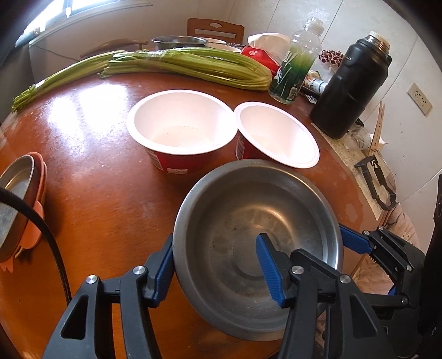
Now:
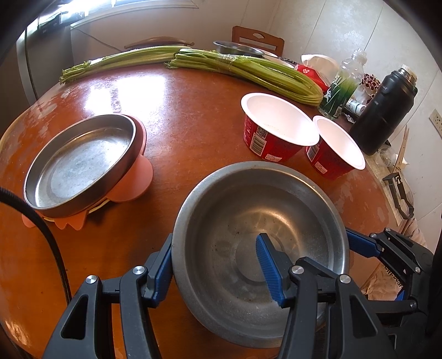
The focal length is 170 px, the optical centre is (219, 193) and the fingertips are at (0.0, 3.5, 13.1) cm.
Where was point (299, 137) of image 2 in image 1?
[217, 134]
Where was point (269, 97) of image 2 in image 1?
[186, 92]
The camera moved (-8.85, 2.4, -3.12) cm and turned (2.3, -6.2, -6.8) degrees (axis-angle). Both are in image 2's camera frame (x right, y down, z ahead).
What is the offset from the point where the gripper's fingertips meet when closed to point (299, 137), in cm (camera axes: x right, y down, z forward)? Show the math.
In image 1: (217, 134)
Lens distortion: too large to triangulate
Estimated depth ≈ 21.2 cm
Right of the camera ≈ 11.4 cm
Down from the camera ≈ -7.9 cm
From the fingertips = (right, down, depth) - fingertips = (11.4, -7.9, 21.2) - (0.0, 3.5, 13.1) = (11.4, -11.4, 8.1) cm
Between the fingers? no
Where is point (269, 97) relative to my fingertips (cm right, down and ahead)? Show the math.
In image 1: (186, 92)
Lens distortion: too large to triangulate
Estimated depth ≈ 20.8 cm
Right of the camera ≈ 7.2 cm
Down from the camera ≈ -13.8 cm
From the fingertips = (right, down, depth) - fingertips = (7.2, -13.8, 20.8) - (0.0, 3.5, 13.1) = (7.2, -17.3, 7.7) cm
Between the fingers? no
